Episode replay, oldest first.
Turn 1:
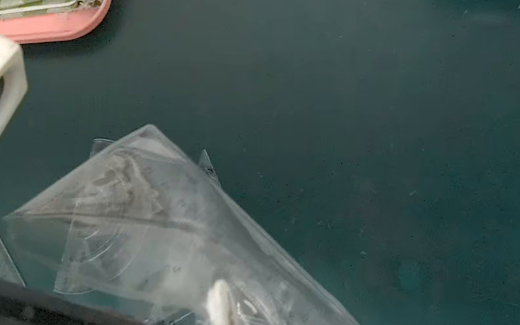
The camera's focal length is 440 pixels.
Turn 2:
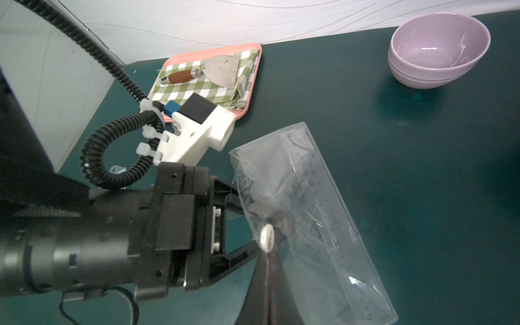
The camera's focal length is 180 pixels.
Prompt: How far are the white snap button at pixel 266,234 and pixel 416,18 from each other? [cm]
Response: 40.0 cm

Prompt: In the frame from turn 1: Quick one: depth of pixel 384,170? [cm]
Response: 27.7 cm

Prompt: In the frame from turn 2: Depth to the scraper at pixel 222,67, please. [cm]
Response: 44.2 cm

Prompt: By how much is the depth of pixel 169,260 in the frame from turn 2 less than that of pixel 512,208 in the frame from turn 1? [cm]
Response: 15.3 cm

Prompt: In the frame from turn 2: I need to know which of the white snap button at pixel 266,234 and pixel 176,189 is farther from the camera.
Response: pixel 176,189

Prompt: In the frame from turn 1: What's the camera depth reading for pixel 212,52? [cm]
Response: 32.5 cm

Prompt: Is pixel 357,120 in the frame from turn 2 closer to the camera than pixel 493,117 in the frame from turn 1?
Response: no

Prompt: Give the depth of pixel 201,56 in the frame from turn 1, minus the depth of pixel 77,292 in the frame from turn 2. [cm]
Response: 20.9 cm

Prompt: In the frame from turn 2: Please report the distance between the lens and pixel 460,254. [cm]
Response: 21.3 cm

